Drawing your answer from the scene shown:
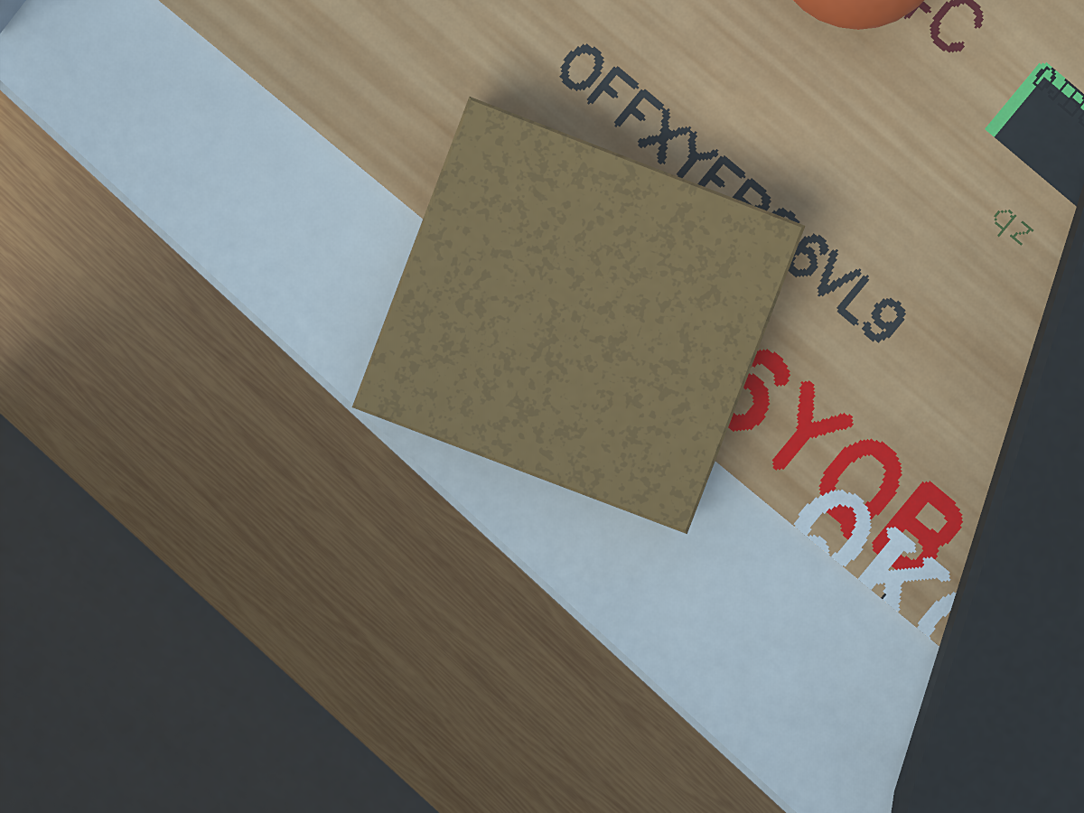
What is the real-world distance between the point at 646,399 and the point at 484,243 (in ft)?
0.176

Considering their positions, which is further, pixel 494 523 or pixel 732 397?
pixel 494 523

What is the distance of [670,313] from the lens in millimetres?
408

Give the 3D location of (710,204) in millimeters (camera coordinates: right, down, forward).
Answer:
(40, -48, 407)

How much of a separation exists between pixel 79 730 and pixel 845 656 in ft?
1.780

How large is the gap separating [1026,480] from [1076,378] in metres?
0.028

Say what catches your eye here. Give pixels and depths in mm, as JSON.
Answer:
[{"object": "box", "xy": [578, 315], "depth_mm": 407}]

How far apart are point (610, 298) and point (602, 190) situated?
0.085 feet

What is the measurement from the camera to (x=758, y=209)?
408mm

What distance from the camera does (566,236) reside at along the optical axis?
1.334 ft

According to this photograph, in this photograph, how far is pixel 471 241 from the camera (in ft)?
1.333

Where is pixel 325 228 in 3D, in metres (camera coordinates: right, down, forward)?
(-0.055, -0.045, 0.431)

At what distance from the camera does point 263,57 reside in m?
0.429

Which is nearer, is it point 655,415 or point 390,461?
point 655,415

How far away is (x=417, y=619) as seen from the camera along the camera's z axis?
1278 millimetres

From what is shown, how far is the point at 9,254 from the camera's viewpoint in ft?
4.142

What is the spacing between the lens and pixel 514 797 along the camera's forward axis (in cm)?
128.4

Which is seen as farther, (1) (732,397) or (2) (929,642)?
(2) (929,642)
